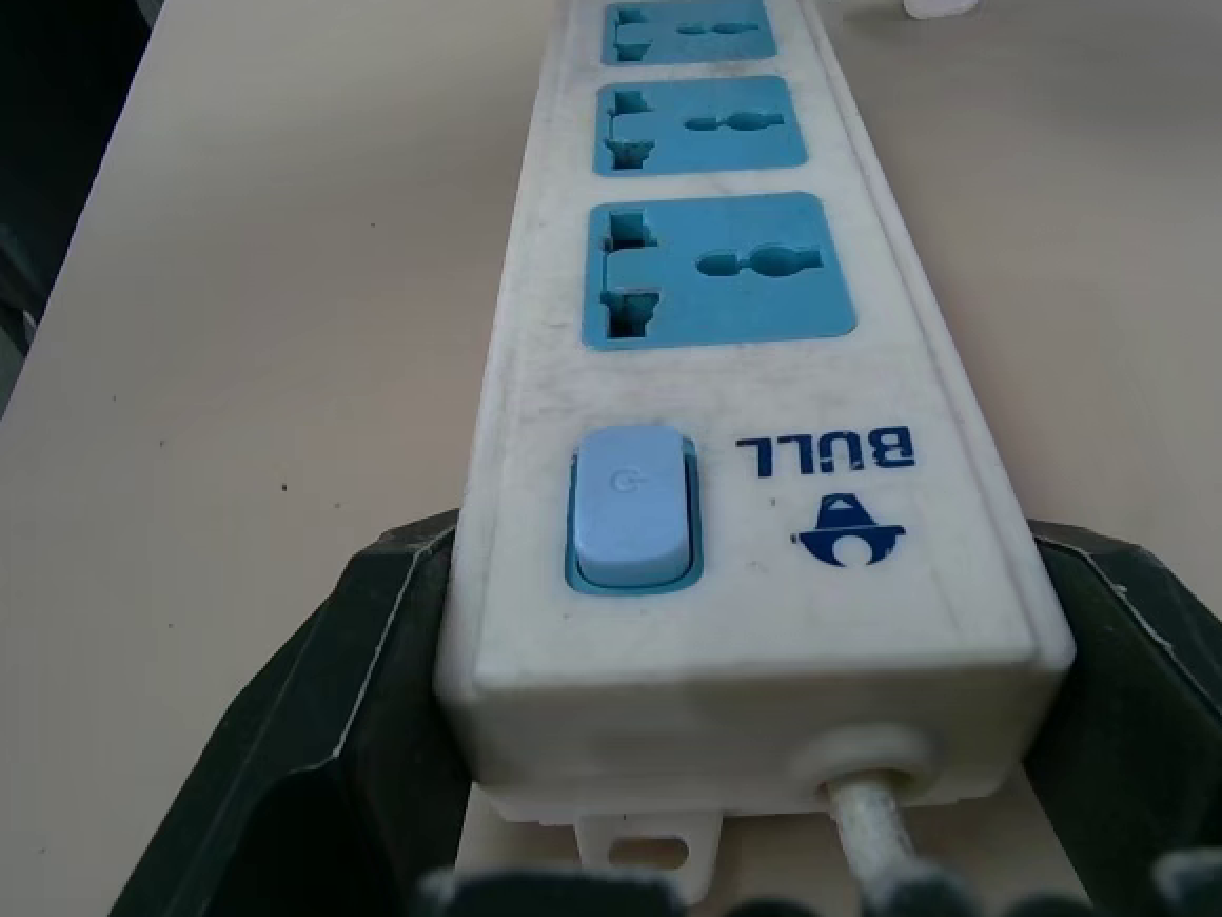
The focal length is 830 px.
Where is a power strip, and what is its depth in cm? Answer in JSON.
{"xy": [751, 584], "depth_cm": 7.3}
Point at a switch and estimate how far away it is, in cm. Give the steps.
Pixel: (628, 506)
Endpoints: (574, 506), (687, 506)
Apparent size = 687 − 574 = 113 px
Real size ≈ 1.0 cm
Depth = focal length × real size / apparent size = 830 × 1.0 / 113 = 7.3 cm
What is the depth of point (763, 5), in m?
0.167
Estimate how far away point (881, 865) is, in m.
0.070
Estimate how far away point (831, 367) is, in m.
0.091
